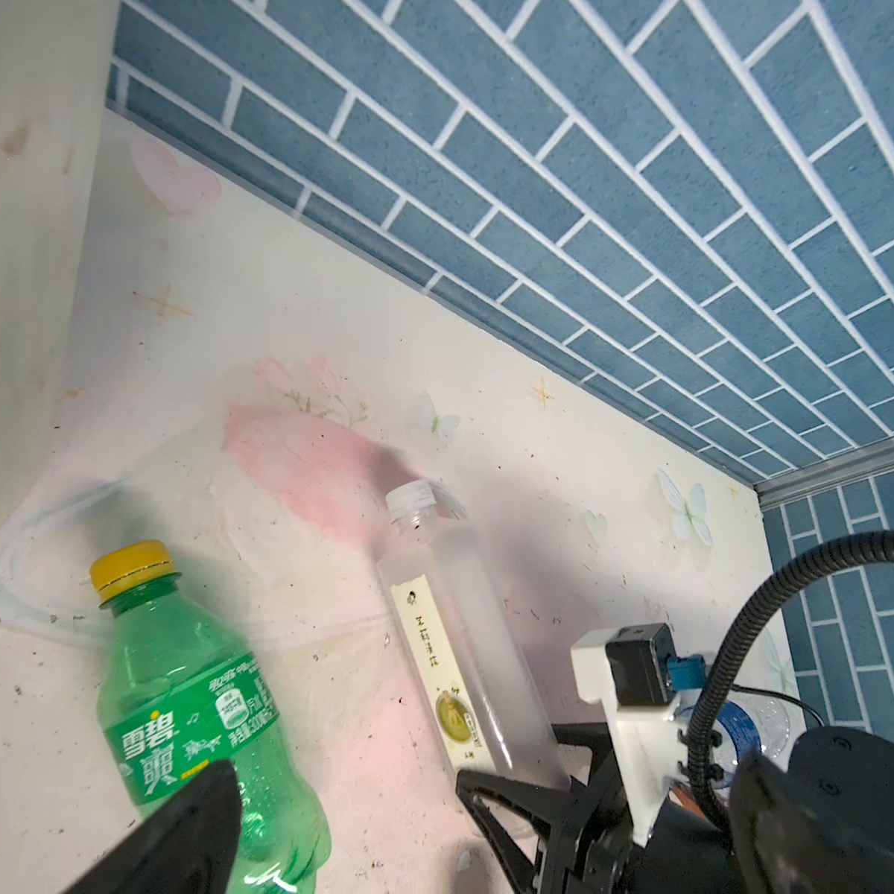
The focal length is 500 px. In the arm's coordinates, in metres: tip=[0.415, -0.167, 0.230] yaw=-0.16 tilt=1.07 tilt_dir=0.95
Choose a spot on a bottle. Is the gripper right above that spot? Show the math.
Bottle: at (186, 709)
Going straight down, the gripper lands at: (197, 760)
Error right in the picture ≈ -0.021 m
Error up in the picture ≈ 0.019 m
Picture right, in the arm's axes = (cos(yaw), sin(yaw)) = (cos(-0.16), sin(-0.16)) = (0.987, -0.159)
Picture up, in the arm's axes = (-sin(yaw), cos(yaw)) = (0.159, 0.987)
Move = error right × picture right + error up × picture up = -0.021 × (0.987, -0.159) + 0.019 × (0.159, 0.987) = (-0.018, 0.022) m
Goal = tip + move = (0.415, -0.167) + (-0.018, 0.022) = (0.397, -0.145) m
Distance to move = √((-0.018)² + 0.022²) = 0.028 m
Lined up (within 0.02 m)? 0.028 ≥ 0.02, so no
